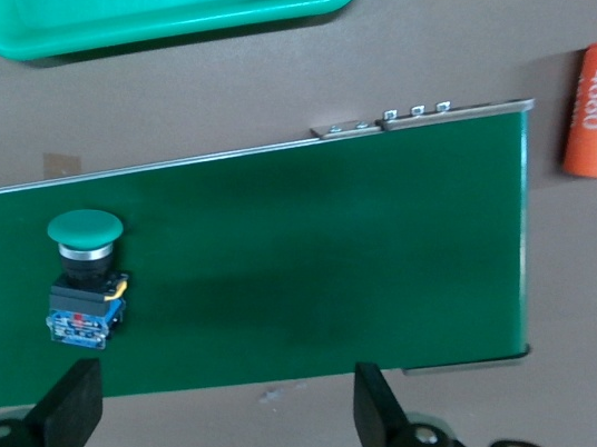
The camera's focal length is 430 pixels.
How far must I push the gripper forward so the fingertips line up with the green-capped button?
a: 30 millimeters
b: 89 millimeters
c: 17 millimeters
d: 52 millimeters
b
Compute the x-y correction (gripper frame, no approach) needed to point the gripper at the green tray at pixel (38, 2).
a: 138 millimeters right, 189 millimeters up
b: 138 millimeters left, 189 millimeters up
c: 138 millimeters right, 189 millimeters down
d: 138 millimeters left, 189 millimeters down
b
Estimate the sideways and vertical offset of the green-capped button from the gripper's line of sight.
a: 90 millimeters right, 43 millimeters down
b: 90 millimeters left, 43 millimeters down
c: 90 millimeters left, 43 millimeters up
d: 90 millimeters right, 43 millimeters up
c
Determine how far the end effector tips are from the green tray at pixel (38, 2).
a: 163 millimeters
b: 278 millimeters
b
